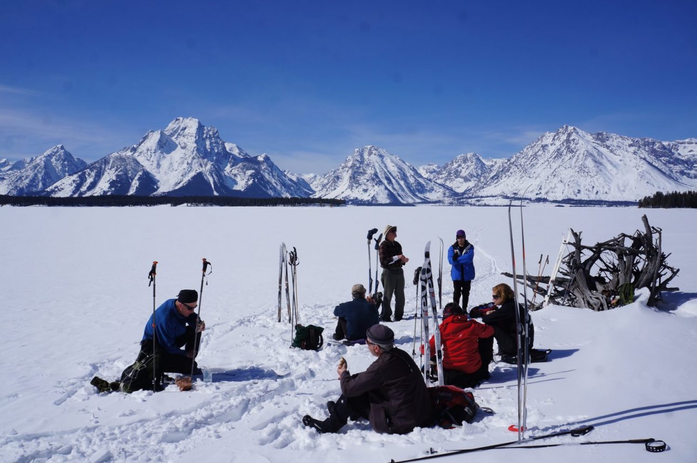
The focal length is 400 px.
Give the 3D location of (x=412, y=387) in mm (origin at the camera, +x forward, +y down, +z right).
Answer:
(4012, 1542, 634)

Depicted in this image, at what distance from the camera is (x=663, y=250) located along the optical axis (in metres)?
20.5

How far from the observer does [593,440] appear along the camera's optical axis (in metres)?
3.75

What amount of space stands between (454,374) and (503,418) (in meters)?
0.99

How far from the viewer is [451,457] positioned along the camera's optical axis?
361 centimetres

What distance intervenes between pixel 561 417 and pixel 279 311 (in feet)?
20.7

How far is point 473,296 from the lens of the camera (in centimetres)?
1235

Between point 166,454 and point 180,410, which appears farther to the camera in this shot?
point 180,410

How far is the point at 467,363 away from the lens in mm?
5273

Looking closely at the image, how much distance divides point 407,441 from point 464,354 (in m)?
1.68

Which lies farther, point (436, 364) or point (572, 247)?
point (572, 247)

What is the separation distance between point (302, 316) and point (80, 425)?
19.0 ft

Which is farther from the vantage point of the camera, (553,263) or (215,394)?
(553,263)

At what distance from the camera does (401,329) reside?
27.8ft

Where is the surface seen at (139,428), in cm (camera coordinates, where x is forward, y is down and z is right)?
(433, 210, -223)

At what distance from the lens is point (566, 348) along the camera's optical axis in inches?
258

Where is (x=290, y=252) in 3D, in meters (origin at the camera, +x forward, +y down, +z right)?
(9.19, 0.47, -1.31)

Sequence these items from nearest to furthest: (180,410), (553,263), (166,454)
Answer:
(166,454) → (180,410) → (553,263)

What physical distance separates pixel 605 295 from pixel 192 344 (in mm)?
8424

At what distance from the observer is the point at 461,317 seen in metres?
5.28

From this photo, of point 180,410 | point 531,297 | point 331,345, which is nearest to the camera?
point 180,410

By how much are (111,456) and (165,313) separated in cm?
196

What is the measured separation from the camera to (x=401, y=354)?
4023mm
